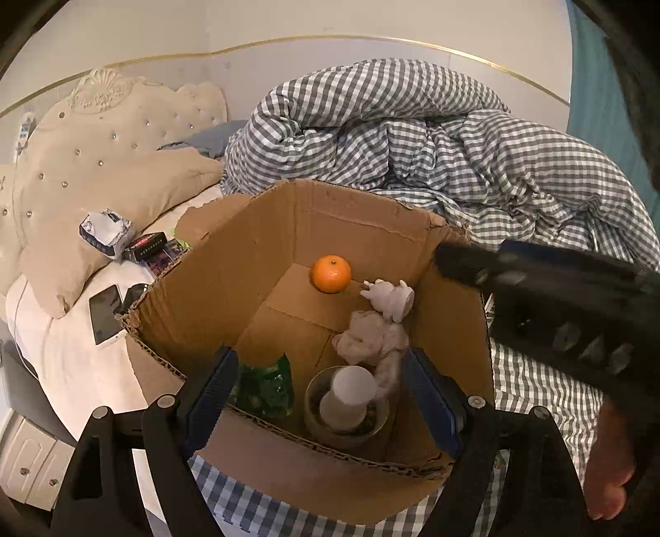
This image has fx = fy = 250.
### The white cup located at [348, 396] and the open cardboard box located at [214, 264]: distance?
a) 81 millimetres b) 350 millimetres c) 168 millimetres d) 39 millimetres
c)

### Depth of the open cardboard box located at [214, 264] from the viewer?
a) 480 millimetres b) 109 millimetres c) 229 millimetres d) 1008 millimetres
c)

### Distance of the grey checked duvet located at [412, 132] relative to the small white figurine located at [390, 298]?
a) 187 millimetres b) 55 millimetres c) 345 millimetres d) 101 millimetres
c)

